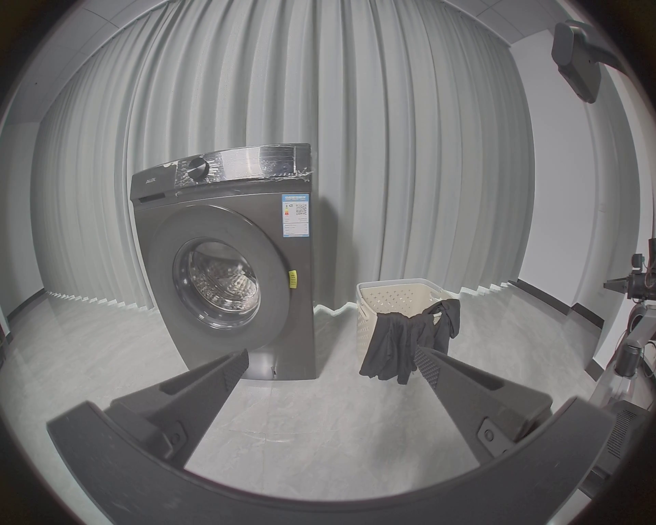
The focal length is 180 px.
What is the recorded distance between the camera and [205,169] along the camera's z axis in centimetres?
36.1

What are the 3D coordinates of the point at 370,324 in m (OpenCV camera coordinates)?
(0.149, 0.217, 0.594)

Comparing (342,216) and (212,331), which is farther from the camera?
(342,216)

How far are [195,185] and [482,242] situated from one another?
181.0cm

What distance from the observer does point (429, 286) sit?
2.518 ft

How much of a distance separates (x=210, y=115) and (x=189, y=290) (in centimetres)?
97.8

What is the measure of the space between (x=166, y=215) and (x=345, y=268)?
929 millimetres

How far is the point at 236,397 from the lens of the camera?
1.806ft

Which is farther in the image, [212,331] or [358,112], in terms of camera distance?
[358,112]

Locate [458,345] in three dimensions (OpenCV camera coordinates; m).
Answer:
(0.719, 0.457, 0.787)

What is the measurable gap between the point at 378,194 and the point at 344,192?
19.1 centimetres

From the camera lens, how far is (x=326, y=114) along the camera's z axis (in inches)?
32.02

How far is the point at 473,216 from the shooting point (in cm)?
107.3

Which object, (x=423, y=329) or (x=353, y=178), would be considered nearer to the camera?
(x=423, y=329)

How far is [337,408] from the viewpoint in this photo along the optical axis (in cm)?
54.3

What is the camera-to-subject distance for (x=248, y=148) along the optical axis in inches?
14.81

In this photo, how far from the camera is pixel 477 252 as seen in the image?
121.7cm

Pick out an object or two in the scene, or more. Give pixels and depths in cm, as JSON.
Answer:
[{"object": "machine", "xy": [232, 268], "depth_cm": 53.8}, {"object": "clothes", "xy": [407, 337], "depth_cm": 53.8}, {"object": "basket", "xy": [403, 296], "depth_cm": 82.1}]
